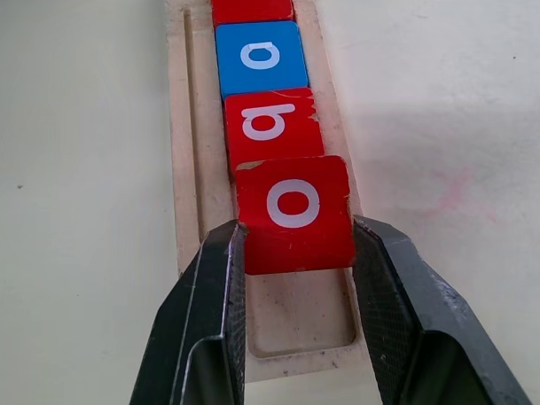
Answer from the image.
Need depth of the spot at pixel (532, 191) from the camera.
Approximately 12.0 cm
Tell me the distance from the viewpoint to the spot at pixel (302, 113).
Approximately 12.0 cm
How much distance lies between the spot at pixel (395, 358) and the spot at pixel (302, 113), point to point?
Approximately 8.2 cm
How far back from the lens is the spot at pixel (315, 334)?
Approximately 10.3 cm
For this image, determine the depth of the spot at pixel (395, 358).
Approximately 6.6 cm
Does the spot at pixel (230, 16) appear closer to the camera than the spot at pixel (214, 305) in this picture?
No
